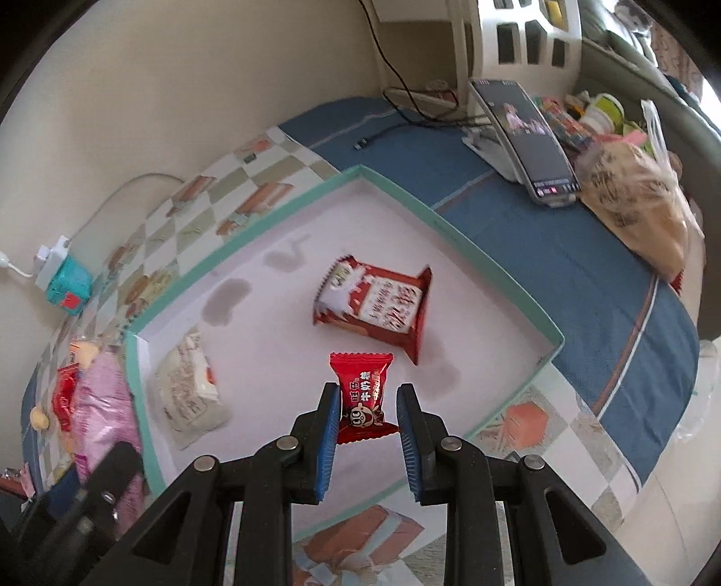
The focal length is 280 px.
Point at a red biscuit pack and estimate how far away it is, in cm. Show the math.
Pixel: (374, 307)
Edge pixels: (315, 298), (425, 316)
Size in pixels = √((425 - 315)² + (316 - 298)²) = 111 px
Real size ≈ 7.1 cm
Depth = focal length · real size / size in pixels = 280 · 7.1 / 111 = 17.9 cm
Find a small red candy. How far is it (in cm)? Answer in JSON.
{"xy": [363, 392], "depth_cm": 11.9}
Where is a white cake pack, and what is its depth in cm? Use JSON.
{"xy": [192, 388], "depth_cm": 17.2}
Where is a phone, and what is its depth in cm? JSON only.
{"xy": [527, 135], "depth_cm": 20.3}
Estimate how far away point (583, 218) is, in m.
0.205
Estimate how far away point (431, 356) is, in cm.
17.4
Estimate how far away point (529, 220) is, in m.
0.214
